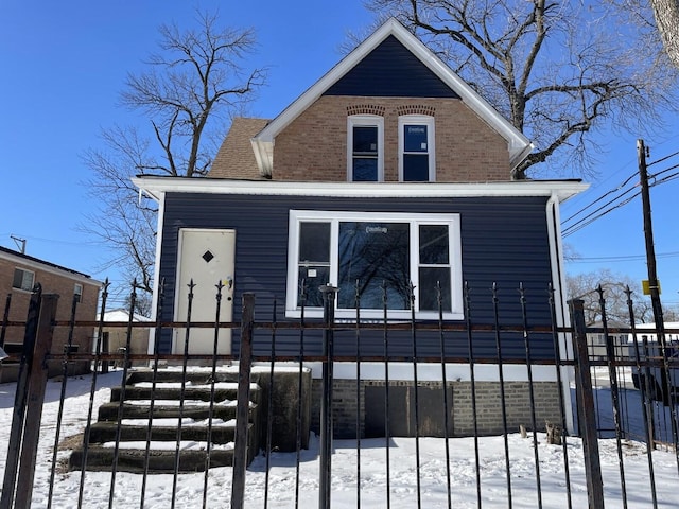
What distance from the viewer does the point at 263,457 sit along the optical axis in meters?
6.68

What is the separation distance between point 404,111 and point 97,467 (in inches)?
354

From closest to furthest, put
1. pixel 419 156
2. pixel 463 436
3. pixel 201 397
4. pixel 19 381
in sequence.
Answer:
pixel 19 381 < pixel 201 397 < pixel 463 436 < pixel 419 156

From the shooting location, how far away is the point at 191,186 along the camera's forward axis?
30.2 feet

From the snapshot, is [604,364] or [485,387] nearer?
[604,364]

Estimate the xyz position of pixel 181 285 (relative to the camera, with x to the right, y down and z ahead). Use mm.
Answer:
(-2987, 593, 9211)

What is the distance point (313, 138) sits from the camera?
10.9m

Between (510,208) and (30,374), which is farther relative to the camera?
(510,208)

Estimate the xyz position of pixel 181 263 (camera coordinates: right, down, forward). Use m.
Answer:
(-3.01, 0.17, 9.28)

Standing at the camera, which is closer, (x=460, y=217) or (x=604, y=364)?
(x=604, y=364)

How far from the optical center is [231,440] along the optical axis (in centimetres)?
595

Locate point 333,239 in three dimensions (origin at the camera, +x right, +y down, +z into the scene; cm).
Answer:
(-11, -29, 929)

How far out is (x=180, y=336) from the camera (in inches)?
359

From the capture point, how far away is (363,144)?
11070mm

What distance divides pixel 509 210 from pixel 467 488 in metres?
5.76

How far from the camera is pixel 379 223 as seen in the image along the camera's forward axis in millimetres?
9375

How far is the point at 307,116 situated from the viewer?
1105cm

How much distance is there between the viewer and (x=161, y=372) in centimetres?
730

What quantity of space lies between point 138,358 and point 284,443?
4140 mm

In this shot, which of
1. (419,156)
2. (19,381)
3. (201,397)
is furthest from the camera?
(419,156)

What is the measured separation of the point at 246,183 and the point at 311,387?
12.8 ft

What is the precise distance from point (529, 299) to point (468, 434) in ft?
8.88

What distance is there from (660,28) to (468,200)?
4.06 m
